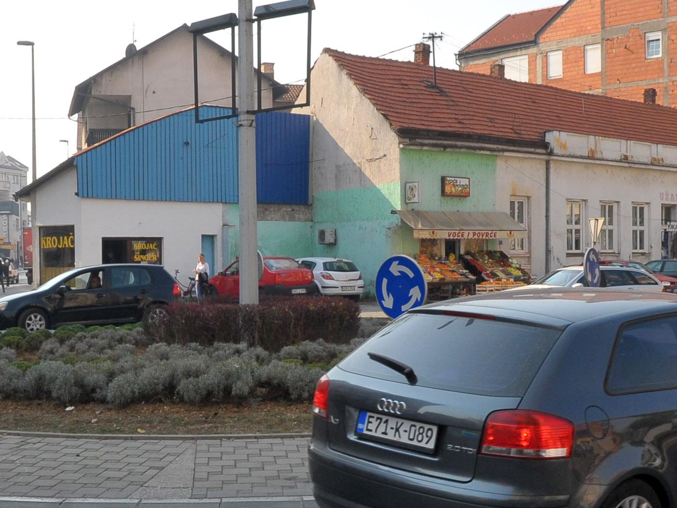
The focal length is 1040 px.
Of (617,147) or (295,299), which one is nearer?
(295,299)

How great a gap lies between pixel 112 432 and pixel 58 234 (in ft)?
86.5

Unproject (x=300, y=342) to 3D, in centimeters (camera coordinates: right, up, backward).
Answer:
(-48, -112, -1311)

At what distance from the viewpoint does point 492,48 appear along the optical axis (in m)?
63.6

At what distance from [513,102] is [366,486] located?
125ft

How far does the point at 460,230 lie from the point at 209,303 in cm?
2215

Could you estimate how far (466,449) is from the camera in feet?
15.4

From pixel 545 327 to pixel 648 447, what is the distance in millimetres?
727

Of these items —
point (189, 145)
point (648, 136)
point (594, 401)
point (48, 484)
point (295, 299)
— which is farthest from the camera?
point (648, 136)

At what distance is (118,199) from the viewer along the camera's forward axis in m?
34.3

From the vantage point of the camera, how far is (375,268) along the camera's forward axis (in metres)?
35.8

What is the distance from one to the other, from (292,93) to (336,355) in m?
42.9

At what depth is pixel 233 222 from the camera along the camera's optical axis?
36.7 meters

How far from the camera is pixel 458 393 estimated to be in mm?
4865

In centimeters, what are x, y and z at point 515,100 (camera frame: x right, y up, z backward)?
(703, 608, -4202)

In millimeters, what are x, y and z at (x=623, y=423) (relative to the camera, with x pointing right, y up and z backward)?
(1303, -776, -4772)

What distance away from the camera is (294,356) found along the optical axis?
12127 mm

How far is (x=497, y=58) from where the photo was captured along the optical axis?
63.1 meters

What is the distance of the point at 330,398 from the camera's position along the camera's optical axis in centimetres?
542

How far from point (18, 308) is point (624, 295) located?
16.3 meters

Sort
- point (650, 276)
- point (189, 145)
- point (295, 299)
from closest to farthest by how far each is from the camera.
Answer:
point (295, 299) < point (650, 276) < point (189, 145)

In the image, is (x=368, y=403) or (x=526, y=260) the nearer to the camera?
(x=368, y=403)

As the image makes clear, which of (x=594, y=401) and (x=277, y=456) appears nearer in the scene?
(x=594, y=401)
